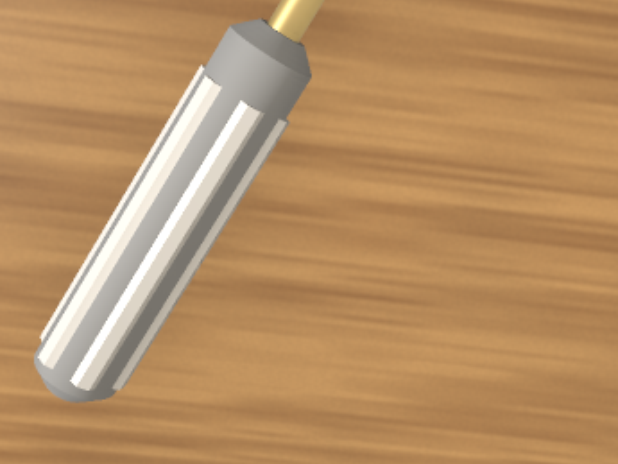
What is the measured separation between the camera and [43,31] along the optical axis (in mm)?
131

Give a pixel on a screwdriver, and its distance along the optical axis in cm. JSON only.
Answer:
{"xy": [208, 153], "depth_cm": 11.9}

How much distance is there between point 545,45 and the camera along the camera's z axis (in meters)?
0.122

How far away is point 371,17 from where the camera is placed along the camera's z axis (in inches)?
4.91

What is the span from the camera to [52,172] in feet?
0.447
